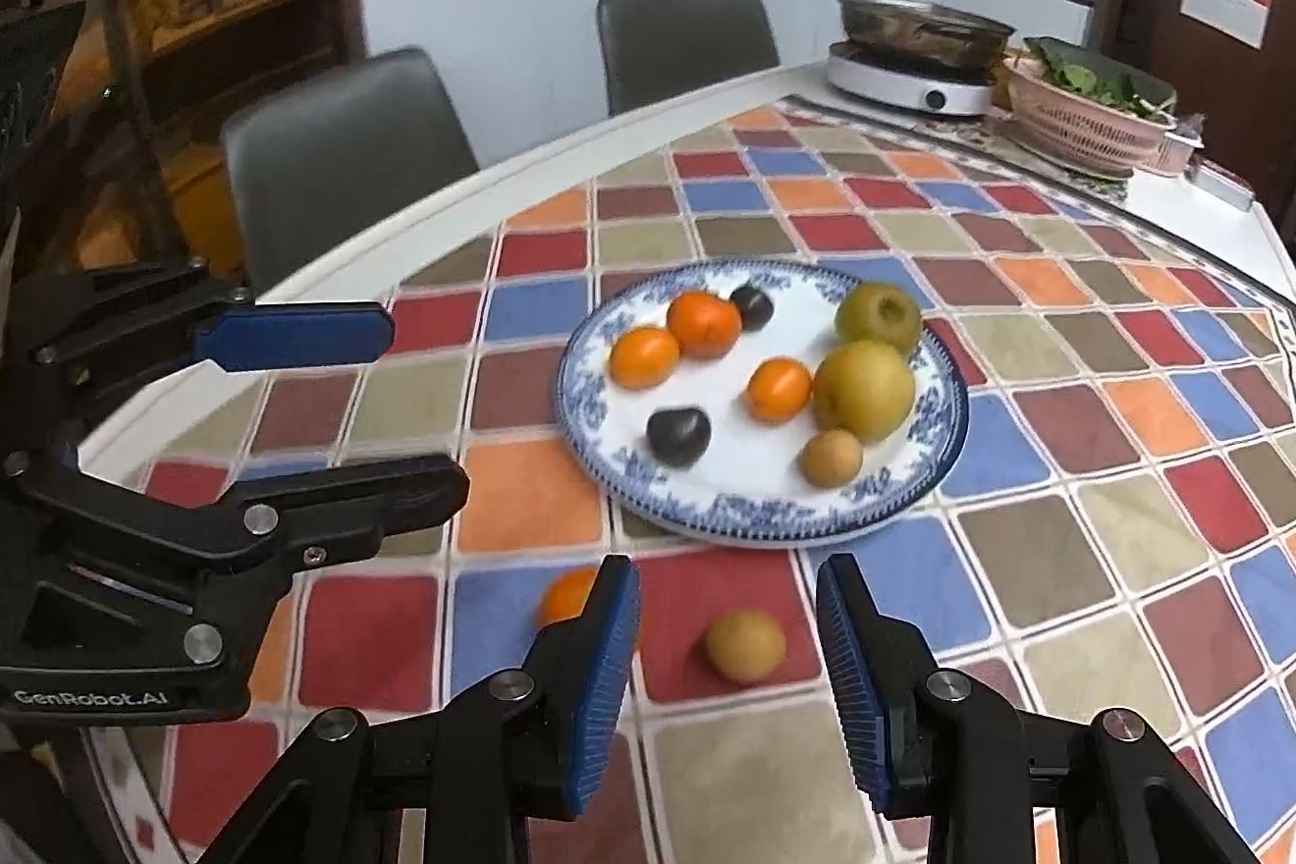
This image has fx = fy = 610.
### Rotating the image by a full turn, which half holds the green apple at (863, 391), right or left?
right

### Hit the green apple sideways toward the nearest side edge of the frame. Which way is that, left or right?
right

